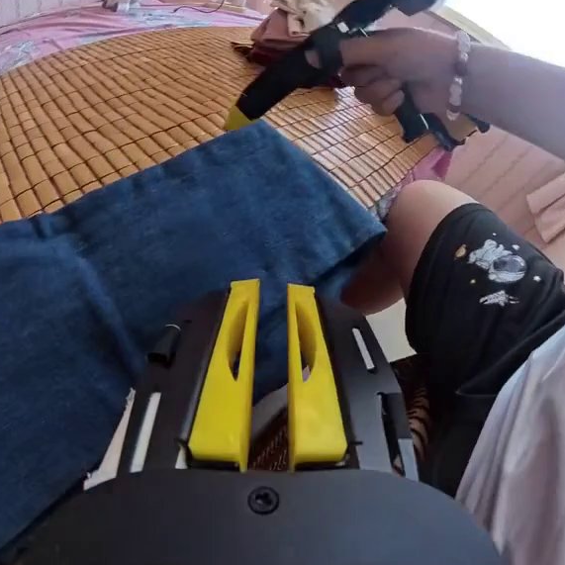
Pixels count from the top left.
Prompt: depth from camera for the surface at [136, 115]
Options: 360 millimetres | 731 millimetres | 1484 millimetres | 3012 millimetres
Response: 360 millimetres

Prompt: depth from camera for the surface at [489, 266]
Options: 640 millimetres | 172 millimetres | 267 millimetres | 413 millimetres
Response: 267 millimetres

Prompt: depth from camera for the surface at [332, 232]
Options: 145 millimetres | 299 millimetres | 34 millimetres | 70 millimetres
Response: 299 millimetres

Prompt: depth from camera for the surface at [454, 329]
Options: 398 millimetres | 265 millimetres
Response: 265 millimetres

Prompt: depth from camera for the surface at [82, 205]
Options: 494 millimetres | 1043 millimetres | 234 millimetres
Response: 234 millimetres

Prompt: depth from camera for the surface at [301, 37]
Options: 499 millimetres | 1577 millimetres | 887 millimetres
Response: 499 millimetres

